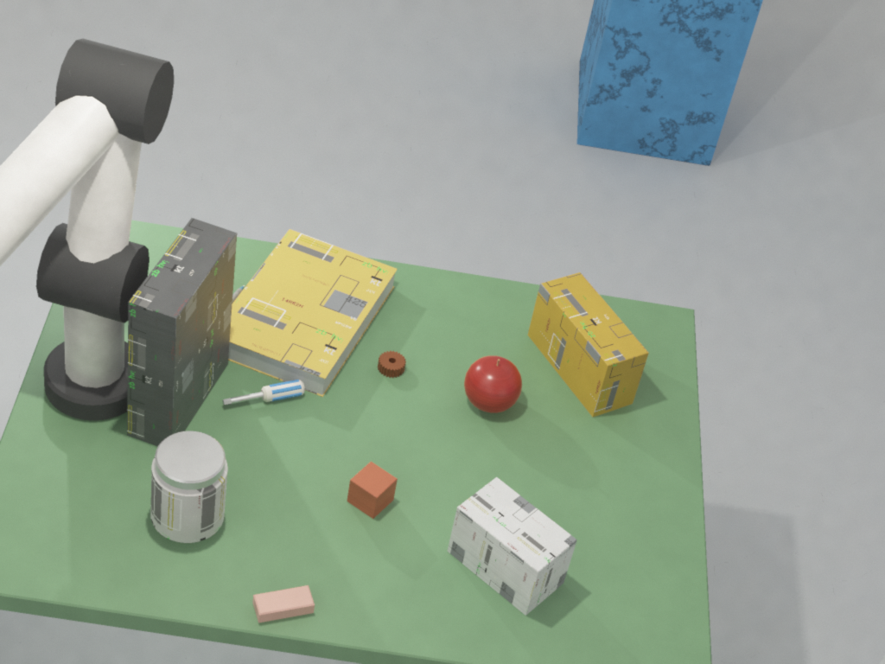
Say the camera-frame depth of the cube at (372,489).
About 1.90 metres from the camera.
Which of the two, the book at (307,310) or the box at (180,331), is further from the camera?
The book is deeper.
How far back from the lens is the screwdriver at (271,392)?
2.02 metres, roughly.
